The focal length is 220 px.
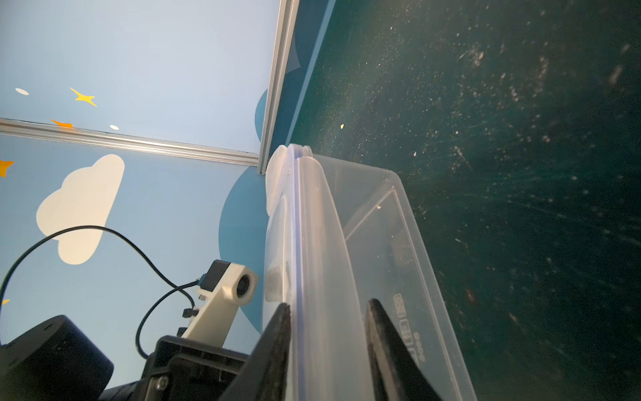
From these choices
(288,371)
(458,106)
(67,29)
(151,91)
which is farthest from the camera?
(151,91)

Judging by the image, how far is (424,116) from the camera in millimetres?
151

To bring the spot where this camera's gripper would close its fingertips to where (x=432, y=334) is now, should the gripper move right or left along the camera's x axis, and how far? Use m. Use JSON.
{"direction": "right", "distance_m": 0.059}

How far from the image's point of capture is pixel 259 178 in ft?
2.694

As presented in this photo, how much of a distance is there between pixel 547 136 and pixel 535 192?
21mm

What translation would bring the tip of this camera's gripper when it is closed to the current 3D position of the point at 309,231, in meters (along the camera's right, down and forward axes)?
(-0.010, -0.033, 0.008)

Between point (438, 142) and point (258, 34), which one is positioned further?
point (258, 34)

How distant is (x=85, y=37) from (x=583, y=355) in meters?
0.808

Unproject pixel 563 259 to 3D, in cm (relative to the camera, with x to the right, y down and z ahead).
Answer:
(8.6, 2.3, 7.9)

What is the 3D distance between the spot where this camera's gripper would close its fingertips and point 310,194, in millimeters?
54

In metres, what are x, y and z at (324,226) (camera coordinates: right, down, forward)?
(0.001, 0.016, 0.106)

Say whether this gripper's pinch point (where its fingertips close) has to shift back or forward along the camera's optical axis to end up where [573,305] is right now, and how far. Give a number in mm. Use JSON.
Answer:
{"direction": "back", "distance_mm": 18}

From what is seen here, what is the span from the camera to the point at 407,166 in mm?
163

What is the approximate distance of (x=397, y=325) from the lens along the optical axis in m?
0.149

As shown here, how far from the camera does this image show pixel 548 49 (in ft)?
0.290

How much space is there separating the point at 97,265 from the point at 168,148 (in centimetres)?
36.9

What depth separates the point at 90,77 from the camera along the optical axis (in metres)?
0.565

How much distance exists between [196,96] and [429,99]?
0.661 metres

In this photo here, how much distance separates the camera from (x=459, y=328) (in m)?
0.114

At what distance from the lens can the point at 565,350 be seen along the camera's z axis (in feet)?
0.252

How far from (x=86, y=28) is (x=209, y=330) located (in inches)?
25.35

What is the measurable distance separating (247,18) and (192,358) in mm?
536

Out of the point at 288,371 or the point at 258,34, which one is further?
the point at 258,34

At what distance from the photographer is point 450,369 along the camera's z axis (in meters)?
0.116

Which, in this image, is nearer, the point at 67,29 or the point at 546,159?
the point at 546,159

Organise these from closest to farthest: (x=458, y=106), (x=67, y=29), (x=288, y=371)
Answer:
(x=288, y=371) < (x=458, y=106) < (x=67, y=29)

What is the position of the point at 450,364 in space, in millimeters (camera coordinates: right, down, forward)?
(67, 85, 117)
